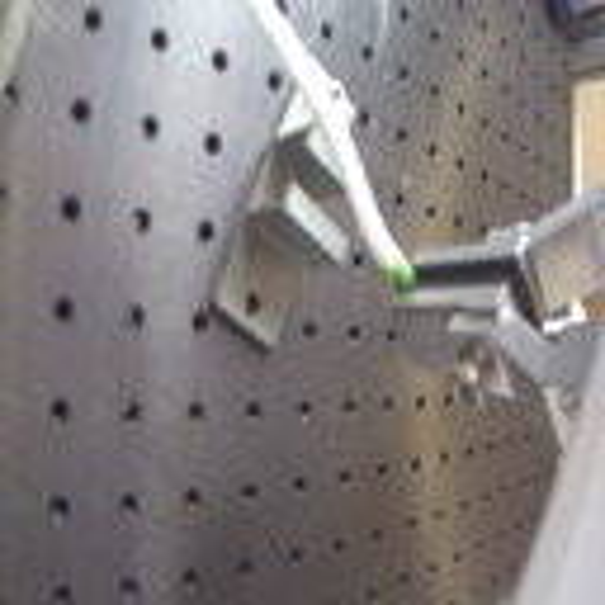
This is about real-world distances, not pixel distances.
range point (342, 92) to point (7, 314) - 5.8 inches
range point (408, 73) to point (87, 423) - 7.7 inches
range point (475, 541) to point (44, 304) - 10.7 inches
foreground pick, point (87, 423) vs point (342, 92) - point (87, 423)
